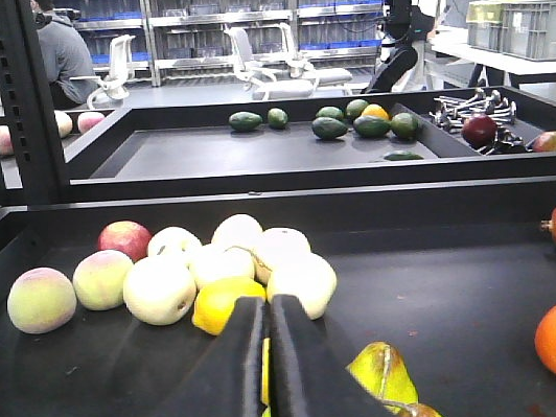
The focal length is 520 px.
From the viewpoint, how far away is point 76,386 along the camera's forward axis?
1.761 feet

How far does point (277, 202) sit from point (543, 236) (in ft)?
1.347

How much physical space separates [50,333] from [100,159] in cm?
70.3

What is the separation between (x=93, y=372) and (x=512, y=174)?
76.3 cm

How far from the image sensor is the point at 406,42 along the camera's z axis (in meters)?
2.462

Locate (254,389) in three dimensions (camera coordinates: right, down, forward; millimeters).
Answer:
(-4, 28, 80)

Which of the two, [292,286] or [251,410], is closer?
[251,410]

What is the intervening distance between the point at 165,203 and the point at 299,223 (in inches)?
8.64

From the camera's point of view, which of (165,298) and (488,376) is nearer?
(488,376)

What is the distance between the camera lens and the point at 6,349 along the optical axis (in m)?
0.600

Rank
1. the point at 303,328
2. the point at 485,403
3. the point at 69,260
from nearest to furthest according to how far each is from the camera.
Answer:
the point at 303,328 → the point at 485,403 → the point at 69,260

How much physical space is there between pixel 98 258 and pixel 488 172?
26.62 inches

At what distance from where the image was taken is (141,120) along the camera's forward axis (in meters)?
1.598

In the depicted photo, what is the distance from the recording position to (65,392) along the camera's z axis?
1.735ft

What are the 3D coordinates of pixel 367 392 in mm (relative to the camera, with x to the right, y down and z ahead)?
(13, 28, 78)

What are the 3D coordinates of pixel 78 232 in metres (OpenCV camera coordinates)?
(-0.328, 0.040, 0.846)

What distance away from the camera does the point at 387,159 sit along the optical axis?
1.064 meters

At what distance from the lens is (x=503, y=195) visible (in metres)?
0.839

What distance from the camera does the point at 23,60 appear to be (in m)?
0.789

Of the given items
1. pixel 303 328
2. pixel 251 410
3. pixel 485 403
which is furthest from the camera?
pixel 485 403

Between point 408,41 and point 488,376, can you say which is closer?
point 488,376

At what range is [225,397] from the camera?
0.075 m

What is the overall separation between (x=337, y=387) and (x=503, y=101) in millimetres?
1595
